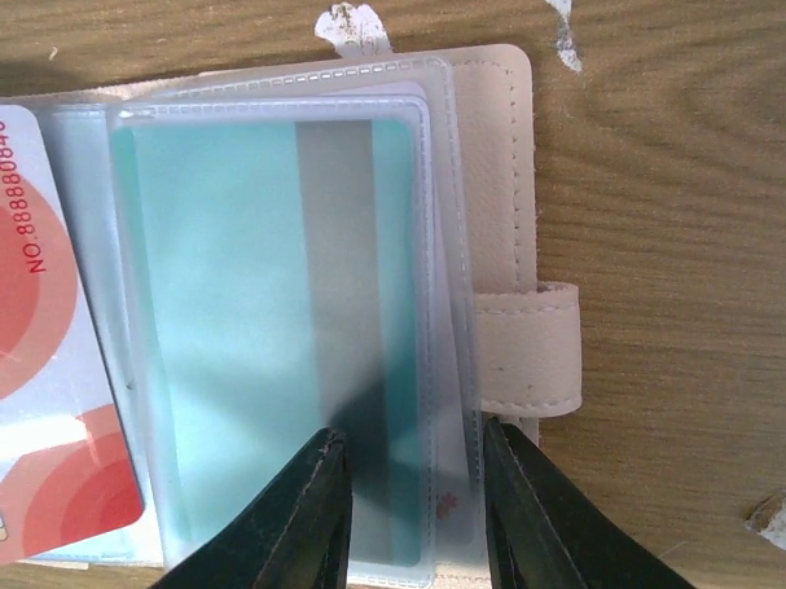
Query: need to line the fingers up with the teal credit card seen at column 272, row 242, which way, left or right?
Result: I'd say left.
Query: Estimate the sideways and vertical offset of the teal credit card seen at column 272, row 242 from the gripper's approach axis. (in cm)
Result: You'd move 2.5 cm to the left and 3.9 cm up.
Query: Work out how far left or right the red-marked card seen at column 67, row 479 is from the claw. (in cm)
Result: About 7.4 cm to the left, I think.
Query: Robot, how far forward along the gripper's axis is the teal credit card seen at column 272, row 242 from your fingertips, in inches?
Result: The teal credit card seen at column 272, row 242: 0.4 in.
